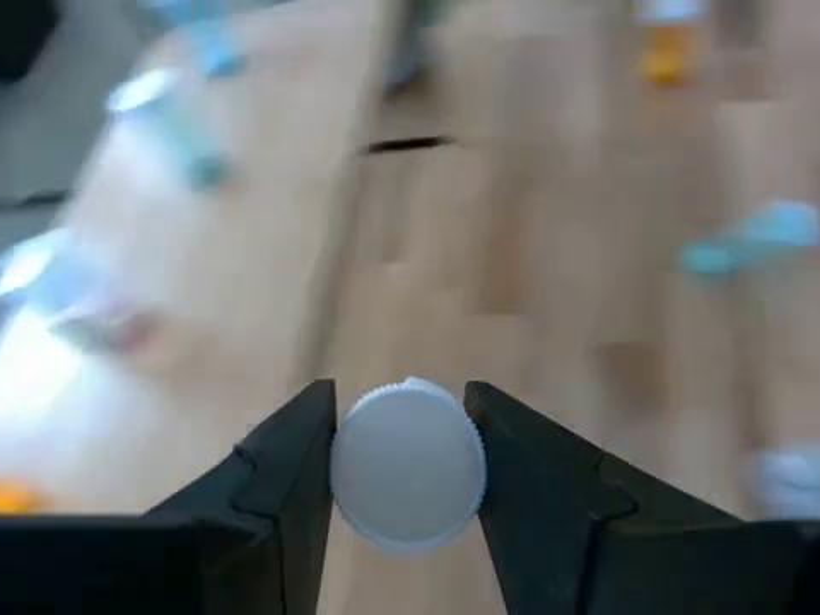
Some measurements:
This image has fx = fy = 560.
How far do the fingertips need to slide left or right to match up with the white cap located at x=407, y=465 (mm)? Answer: 2 mm to the left
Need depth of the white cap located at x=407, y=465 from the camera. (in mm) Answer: 88 mm
